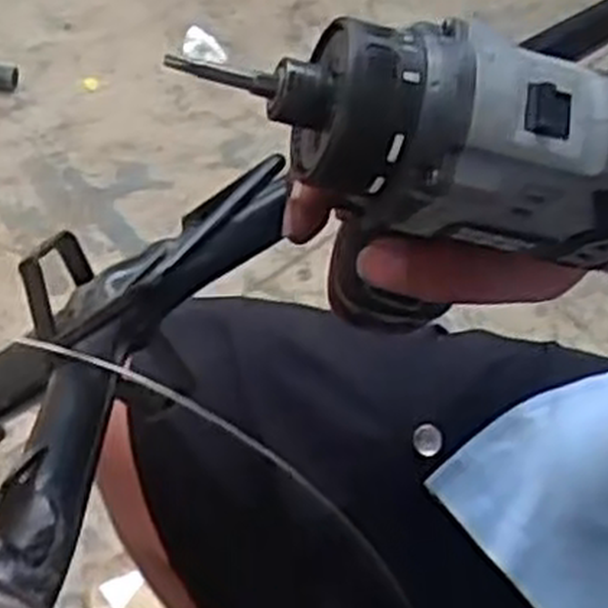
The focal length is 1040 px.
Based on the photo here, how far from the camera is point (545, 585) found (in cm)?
50.7

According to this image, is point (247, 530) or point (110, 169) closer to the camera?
point (247, 530)

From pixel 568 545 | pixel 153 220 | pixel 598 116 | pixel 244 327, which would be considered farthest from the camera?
pixel 153 220

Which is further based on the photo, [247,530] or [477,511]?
[247,530]

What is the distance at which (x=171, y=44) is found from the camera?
1.566 metres

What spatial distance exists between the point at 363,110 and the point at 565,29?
0.863 ft

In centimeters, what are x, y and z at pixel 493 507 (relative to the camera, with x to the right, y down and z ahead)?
(9.3, 10.0, 52.2)

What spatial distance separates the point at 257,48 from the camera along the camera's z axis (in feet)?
5.207

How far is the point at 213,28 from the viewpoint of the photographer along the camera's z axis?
1.577 m

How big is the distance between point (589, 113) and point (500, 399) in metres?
0.296

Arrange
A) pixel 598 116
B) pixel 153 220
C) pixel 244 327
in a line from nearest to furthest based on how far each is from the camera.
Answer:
pixel 598 116
pixel 244 327
pixel 153 220

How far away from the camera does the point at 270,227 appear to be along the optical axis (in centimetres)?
39.6

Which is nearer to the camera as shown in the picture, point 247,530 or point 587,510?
point 587,510

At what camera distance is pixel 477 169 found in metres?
0.266

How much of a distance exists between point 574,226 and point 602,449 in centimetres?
28.3

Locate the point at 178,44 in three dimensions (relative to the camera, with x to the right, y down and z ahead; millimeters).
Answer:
(-192, -398, 1563)

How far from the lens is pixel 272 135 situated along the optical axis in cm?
142.9

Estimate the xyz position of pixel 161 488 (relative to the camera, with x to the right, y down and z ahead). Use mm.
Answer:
(-81, 103, 594)

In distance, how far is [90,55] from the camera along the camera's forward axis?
1.538m

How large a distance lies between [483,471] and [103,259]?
2.888ft

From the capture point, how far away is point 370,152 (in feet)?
0.878

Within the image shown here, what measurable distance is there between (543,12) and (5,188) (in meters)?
0.910

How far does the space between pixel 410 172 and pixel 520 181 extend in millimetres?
29
